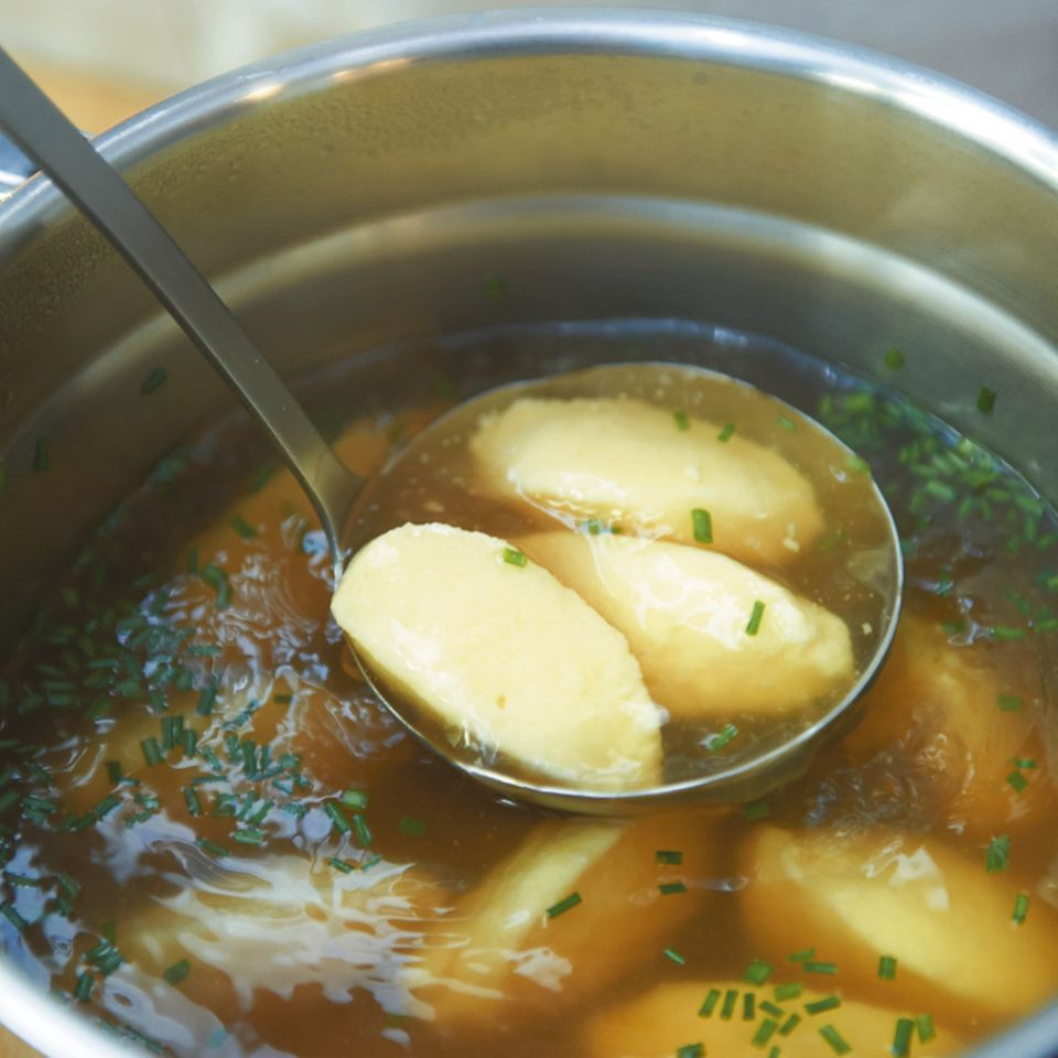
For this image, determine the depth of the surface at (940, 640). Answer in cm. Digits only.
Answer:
30
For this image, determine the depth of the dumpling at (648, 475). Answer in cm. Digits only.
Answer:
30
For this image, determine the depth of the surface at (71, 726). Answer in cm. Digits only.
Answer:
29
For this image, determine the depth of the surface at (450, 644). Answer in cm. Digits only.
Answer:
27
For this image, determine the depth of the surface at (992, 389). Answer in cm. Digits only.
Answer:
32
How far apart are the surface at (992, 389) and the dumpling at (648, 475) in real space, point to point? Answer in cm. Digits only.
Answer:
7
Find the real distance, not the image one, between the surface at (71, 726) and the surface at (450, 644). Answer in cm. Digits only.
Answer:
7
